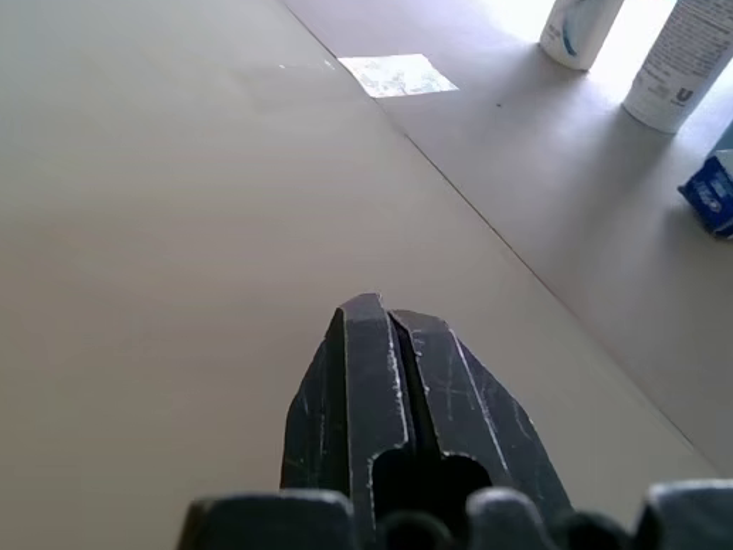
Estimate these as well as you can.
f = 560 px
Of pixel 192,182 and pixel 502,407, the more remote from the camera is pixel 192,182.
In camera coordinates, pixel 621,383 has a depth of 204 millimetres.
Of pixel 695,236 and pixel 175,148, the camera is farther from pixel 695,236.
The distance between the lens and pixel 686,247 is 271 millimetres.
